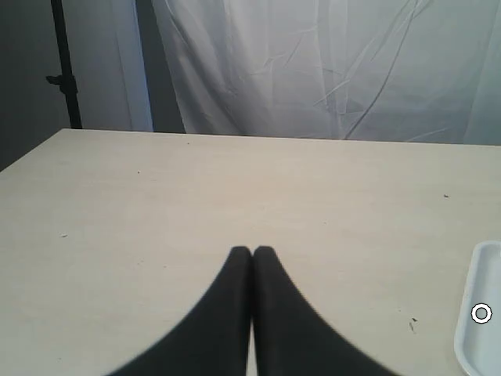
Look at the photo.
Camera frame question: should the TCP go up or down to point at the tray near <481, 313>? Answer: down
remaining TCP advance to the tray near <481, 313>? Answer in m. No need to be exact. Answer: 0.17m
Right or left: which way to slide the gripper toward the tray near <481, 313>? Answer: right
